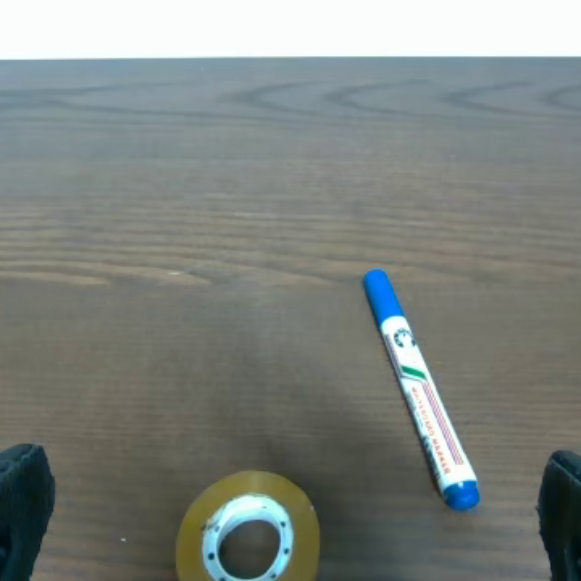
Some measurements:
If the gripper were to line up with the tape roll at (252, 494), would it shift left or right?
left
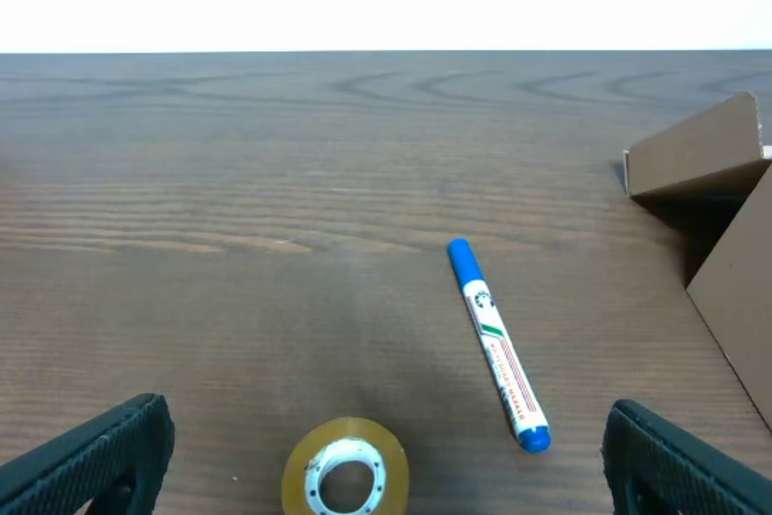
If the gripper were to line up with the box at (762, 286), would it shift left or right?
right
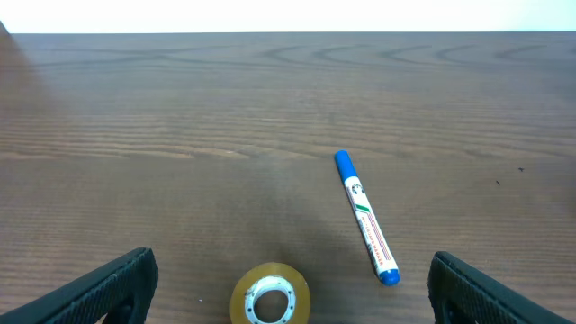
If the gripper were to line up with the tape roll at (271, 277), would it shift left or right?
left
